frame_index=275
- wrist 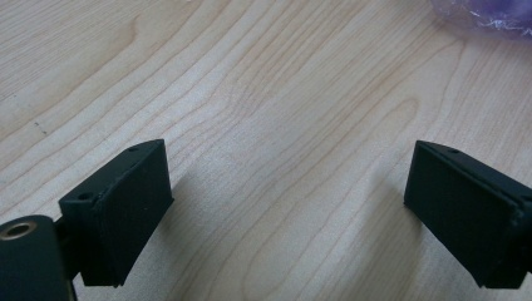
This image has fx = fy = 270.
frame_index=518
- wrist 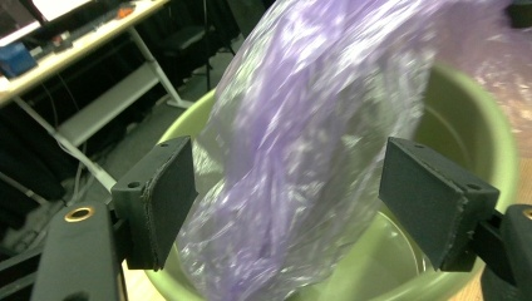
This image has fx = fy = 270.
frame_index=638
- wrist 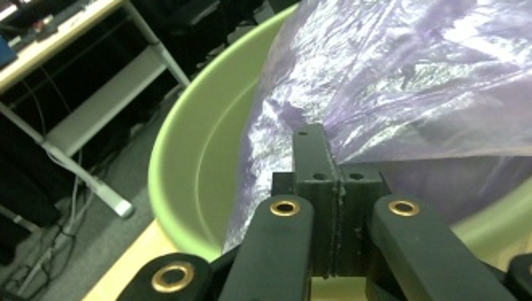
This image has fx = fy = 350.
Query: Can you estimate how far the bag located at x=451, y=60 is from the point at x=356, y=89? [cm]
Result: 3.1 cm
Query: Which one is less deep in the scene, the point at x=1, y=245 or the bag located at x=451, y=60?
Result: The bag located at x=451, y=60
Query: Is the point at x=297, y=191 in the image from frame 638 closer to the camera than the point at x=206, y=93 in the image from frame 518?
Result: Yep
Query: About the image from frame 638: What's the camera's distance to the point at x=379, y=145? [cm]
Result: 9.5 cm
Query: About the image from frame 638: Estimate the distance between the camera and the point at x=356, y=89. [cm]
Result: 11.4 cm
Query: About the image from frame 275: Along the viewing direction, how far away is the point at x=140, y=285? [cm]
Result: 8.9 cm
